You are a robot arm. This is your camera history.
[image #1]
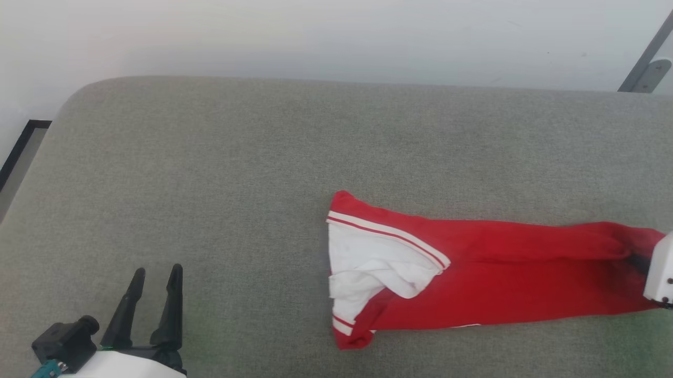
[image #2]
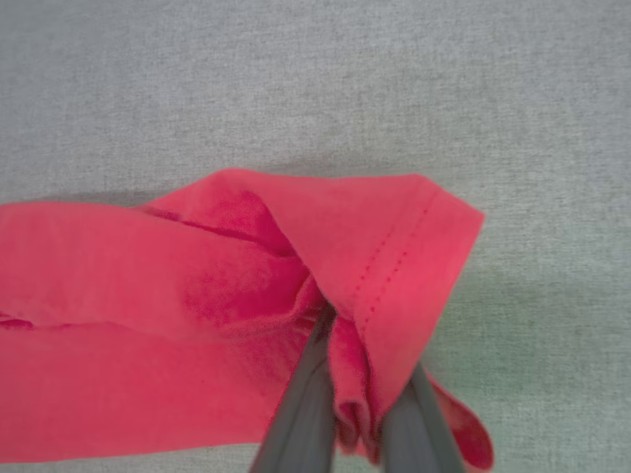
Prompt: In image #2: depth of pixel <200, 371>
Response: 14.0 centimetres or so.

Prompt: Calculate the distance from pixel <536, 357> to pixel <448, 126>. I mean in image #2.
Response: My estimate is 10.2 centimetres.

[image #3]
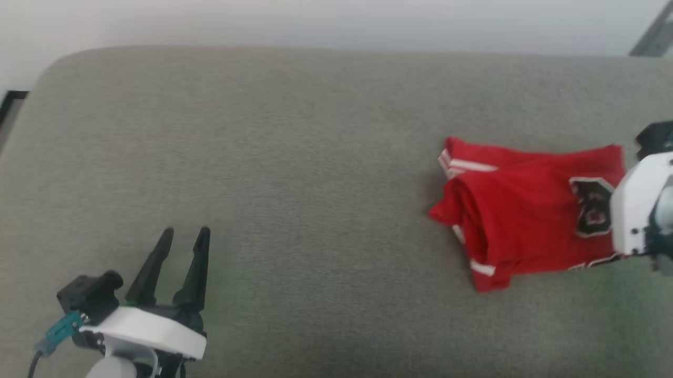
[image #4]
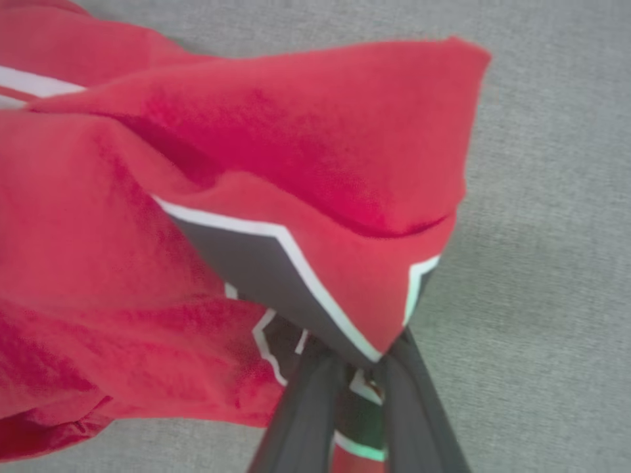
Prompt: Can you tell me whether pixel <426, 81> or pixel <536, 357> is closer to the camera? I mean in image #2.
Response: That would be pixel <536, 357>.

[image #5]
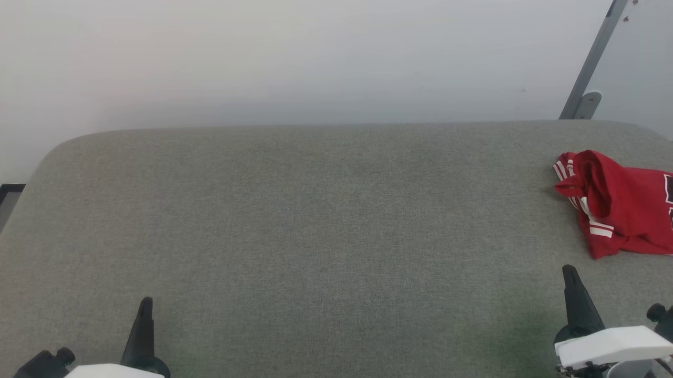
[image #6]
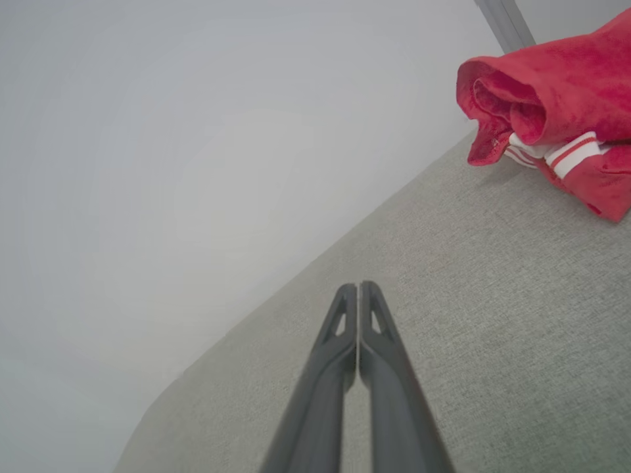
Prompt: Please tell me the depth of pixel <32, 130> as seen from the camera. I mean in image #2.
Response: I'd estimate 18.8 centimetres.

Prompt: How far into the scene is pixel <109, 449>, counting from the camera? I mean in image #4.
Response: Looks like 16.3 centimetres.

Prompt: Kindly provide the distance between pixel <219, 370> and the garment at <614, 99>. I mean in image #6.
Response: About 49.9 centimetres.

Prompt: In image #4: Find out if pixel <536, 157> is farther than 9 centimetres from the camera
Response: Yes

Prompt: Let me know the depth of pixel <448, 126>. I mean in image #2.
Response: 13.8 centimetres, roughly.

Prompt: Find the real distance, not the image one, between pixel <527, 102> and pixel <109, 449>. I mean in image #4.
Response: About 26.4 centimetres.

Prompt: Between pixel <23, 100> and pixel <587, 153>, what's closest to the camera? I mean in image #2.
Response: I'd say pixel <587, 153>.

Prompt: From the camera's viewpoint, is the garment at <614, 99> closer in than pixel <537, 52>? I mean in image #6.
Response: Yes

